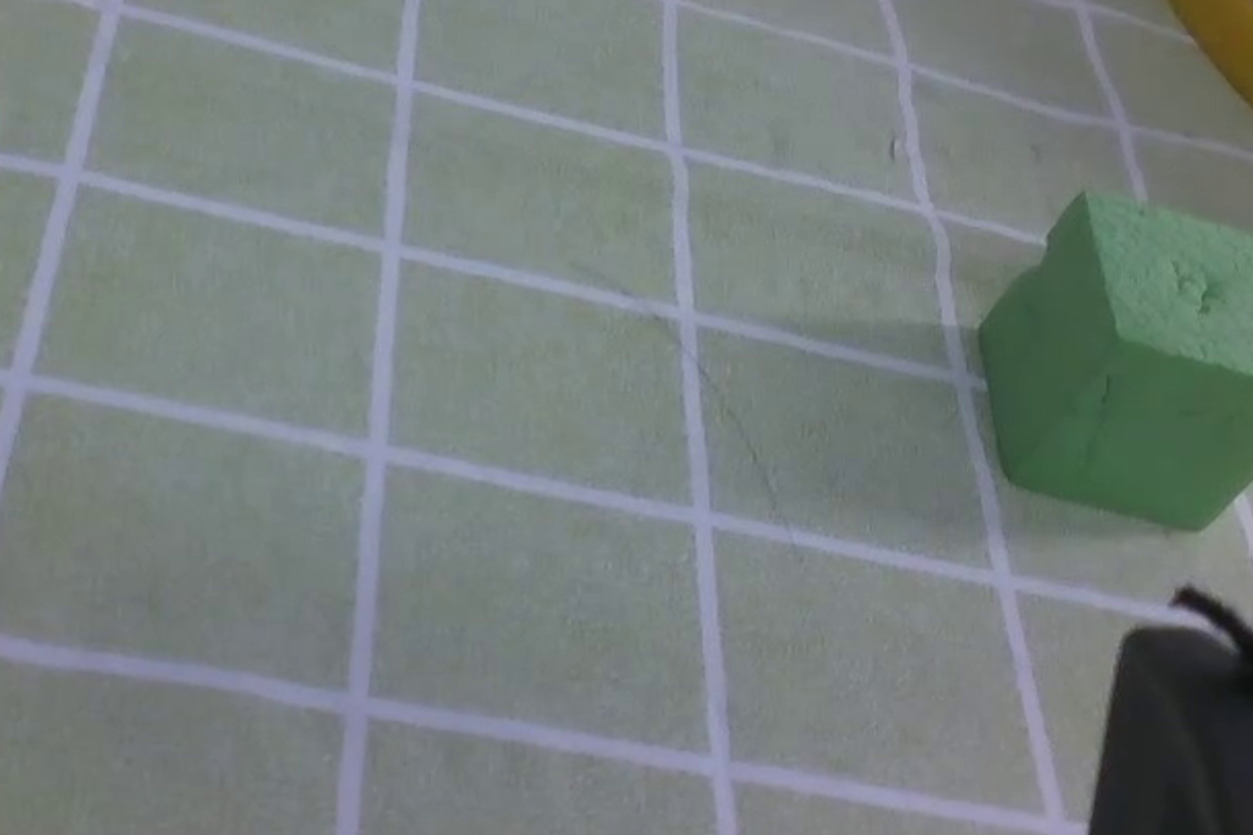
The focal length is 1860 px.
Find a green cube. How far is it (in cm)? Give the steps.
Location: (1146, 345)
Edge pixels: (1114, 512), (1190, 217)
Apparent span = sqrt((1190 - 1114)**2 + (512 - 217)**2) = 305 px
Real span ~ 4.7 cm
Distance from the camera = focal length * real span / apparent span = 1860 * 4.7 / 305 = 28.7 cm
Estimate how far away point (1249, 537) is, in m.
0.294
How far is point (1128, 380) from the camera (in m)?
0.268
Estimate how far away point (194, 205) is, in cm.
26.8
